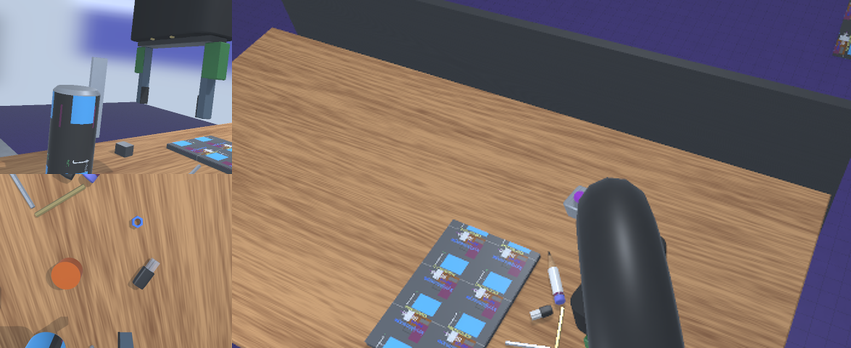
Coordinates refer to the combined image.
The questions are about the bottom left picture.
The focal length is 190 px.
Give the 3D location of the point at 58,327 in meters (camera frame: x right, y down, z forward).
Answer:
(-0.082, 0.093, 0.270)

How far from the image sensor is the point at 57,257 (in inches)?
9.76

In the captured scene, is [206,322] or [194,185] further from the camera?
[206,322]

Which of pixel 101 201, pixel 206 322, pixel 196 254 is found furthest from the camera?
pixel 206 322

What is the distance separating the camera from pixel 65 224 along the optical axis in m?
0.239

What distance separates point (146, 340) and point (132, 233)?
0.158 m

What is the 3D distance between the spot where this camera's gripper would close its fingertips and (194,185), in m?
0.229

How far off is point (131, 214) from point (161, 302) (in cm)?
12.8

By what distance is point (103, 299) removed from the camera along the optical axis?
264mm

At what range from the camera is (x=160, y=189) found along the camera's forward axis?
236mm

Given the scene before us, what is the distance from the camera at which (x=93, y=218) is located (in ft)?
0.785

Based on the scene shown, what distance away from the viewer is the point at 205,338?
287 mm

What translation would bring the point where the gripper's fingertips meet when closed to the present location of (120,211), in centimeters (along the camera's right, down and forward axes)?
(5.2, -11.8, 9.9)

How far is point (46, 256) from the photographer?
24.7 centimetres

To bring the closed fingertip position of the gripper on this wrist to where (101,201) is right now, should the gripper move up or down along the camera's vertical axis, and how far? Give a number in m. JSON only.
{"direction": "up", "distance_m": 0.130}

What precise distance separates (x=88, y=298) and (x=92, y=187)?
14.5cm

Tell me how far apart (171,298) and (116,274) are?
0.281 ft

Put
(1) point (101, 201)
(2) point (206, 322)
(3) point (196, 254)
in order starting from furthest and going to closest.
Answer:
(2) point (206, 322)
(3) point (196, 254)
(1) point (101, 201)

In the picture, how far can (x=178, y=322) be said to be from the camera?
27.8 centimetres

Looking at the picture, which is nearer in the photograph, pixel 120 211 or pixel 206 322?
pixel 120 211

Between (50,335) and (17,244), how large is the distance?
0.422ft

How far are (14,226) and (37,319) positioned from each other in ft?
0.424

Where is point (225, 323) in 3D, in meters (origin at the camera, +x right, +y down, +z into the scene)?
(0.162, 0.093, 0.283)

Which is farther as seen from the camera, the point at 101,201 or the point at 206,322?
the point at 206,322

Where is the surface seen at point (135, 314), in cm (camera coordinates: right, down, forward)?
(2.8, 7.6, 27.2)

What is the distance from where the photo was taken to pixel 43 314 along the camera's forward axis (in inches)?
10.41
